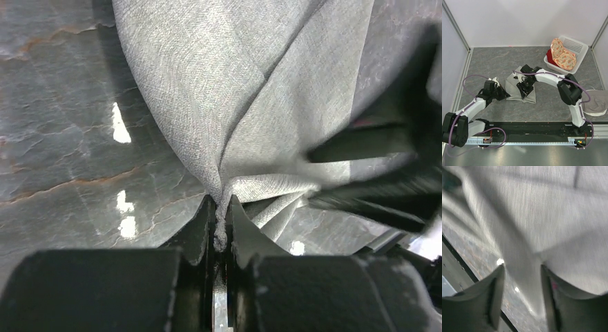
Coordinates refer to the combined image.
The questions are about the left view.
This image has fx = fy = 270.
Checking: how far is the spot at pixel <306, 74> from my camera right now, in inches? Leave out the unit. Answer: 9
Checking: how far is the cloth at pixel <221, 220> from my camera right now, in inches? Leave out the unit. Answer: 4
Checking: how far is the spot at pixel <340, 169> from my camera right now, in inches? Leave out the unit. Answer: 11
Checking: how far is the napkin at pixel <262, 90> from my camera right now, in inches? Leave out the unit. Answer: 8
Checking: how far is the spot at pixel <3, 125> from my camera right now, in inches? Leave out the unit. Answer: 5
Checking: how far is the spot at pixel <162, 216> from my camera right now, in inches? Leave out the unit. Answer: 7
